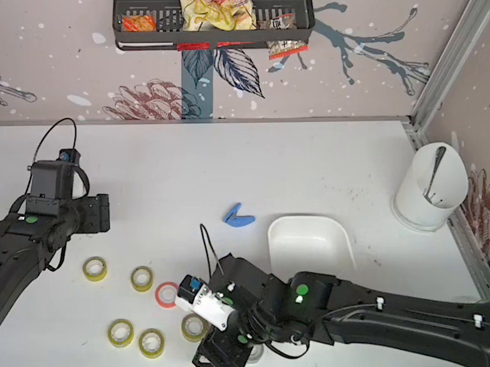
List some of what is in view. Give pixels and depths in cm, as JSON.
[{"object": "yellow tape roll", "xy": [121, 333], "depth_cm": 86.4}, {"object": "white utensil holder cup", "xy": [431, 188], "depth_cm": 97.6}, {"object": "yellow tape roll", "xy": [151, 343], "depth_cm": 85.3}]
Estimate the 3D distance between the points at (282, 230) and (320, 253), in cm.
10.5
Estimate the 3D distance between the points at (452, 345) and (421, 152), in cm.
55.8
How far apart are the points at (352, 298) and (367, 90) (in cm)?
82.6
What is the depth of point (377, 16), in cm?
107.0
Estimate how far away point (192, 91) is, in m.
1.219
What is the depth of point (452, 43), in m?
1.076
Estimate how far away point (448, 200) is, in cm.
101.1
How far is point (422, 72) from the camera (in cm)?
119.2
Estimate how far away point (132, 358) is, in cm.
84.9
